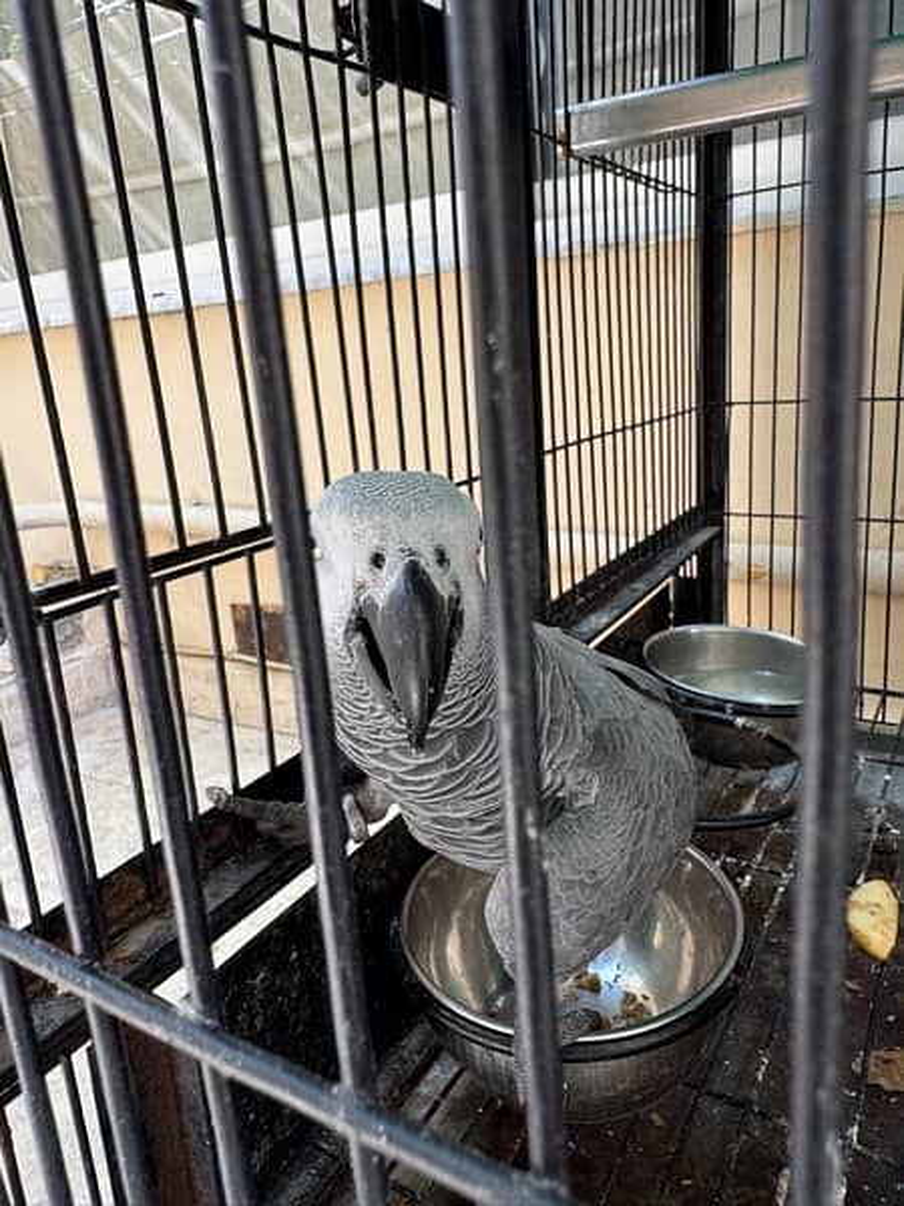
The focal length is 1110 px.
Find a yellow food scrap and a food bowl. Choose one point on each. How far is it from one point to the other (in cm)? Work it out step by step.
Yellow food scrap: pixel (874, 917), depth: about 44.4 cm
Food bowl: pixel (627, 991), depth: about 43.5 cm
Gap across the image: about 10.4 cm
Depth gap = 44.4 - 43.5 = 0.9 cm
Distance = sqrt(gap across the image^2 + depth gap^2) = sqrt(10.4^2 + 0.9^2) = 10.4 cm
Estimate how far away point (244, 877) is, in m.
0.36
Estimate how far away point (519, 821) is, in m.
0.16
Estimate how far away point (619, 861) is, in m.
0.35
